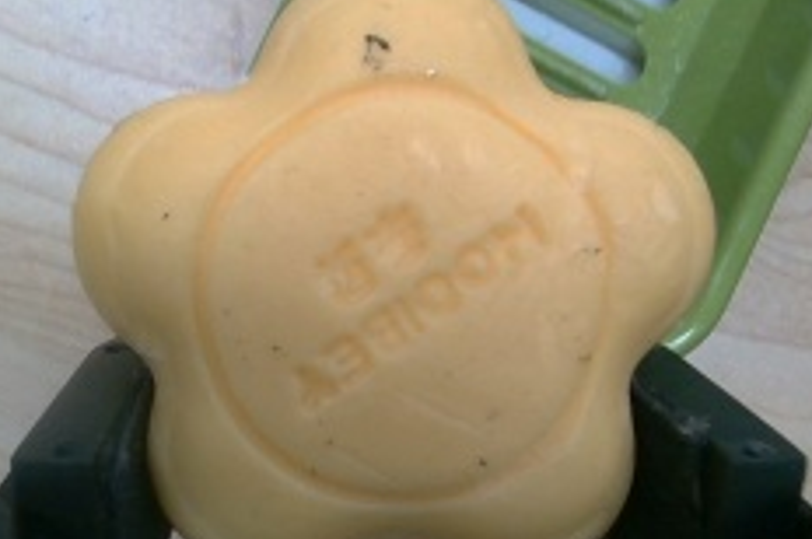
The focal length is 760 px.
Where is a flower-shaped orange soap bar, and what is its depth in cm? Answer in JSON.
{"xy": [397, 239], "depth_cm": 6.8}
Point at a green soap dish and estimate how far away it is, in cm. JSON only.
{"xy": [694, 33], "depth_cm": 16.3}
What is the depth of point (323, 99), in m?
0.069
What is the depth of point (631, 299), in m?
0.074
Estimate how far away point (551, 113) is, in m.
0.072
